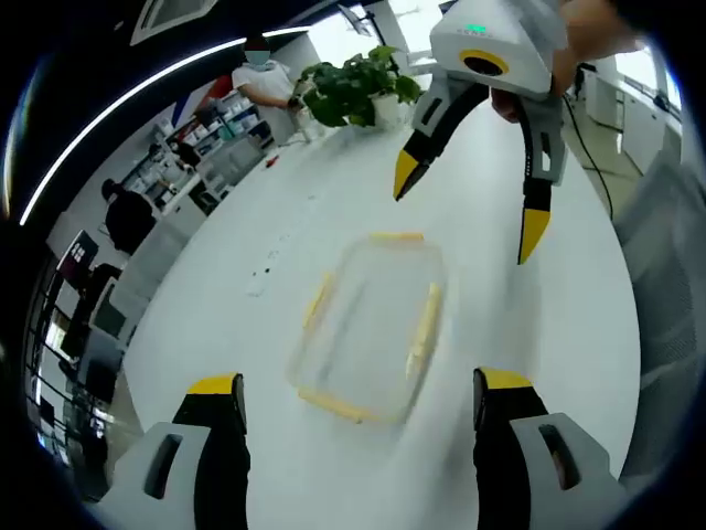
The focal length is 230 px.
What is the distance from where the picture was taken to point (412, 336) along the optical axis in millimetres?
238

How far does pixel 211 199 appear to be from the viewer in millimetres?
2367

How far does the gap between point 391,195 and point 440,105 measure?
26.0 cm

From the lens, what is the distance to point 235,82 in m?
1.00

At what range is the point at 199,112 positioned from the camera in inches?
100.61

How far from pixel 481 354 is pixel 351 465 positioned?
17.1 cm

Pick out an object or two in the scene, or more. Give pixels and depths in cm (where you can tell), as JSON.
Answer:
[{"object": "round white table", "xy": [574, 320]}, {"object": "clear rectangular plastic food container", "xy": [370, 326]}, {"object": "green leafy potted plant", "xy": [353, 88], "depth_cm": 50.1}]

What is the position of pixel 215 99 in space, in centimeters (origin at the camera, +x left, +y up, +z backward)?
(246.3, 284.8, -268.9)

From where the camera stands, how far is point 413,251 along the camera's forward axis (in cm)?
31.0

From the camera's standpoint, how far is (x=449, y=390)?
18.8cm

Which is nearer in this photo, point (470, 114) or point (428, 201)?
point (428, 201)

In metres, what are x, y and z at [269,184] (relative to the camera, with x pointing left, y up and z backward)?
(0.294, 0.267, -0.703)

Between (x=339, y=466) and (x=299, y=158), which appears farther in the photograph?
(x=299, y=158)

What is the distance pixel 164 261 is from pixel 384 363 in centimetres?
91.2

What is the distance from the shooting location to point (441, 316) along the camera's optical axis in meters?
0.24

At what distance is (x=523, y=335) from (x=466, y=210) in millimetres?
203

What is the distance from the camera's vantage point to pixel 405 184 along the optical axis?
0.20 m

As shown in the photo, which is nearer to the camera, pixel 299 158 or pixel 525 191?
pixel 525 191
